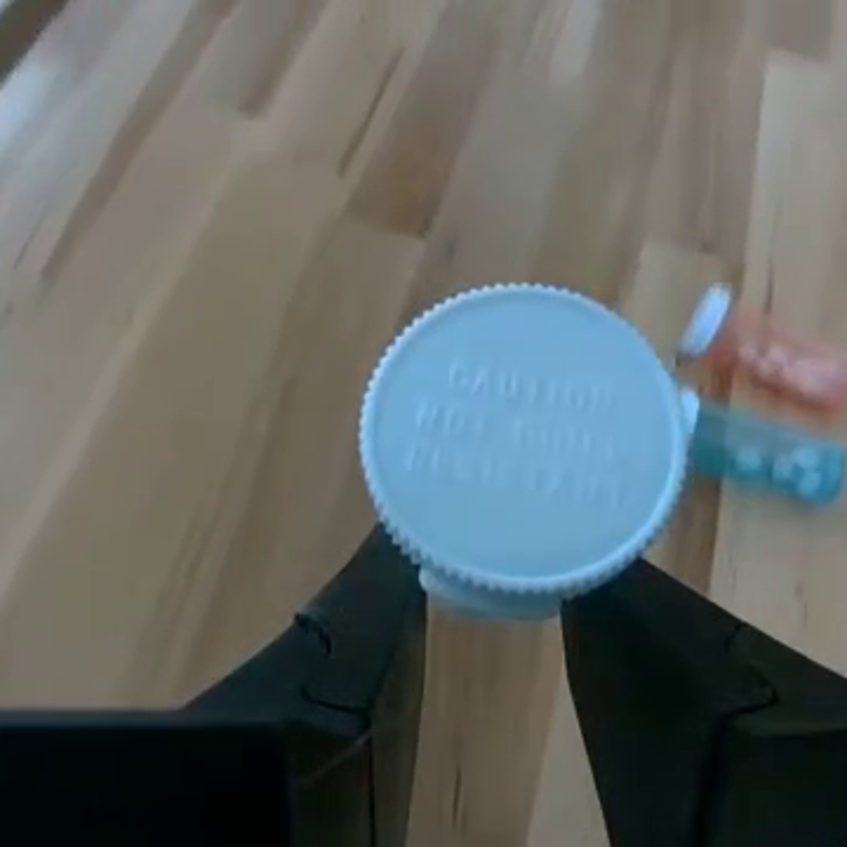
### Would you say the white cap near (521, 427) is closer to the viewer than the pink bottle near (737, 339), or farther from the viewer?
closer

### The white cap near (521, 427) doesn't move. Which way, right or left, does the pink bottle near (737, 339) need to travel in the image to reach it?
left

### Moving the white cap near (521, 427) horizontally to reach the blue bottle near (751, 450): right or left?
right

### To get to the blue bottle near (751, 450), which way along the depth axis does the white cap near (521, 427) move, closer to the camera or farther from it?
farther

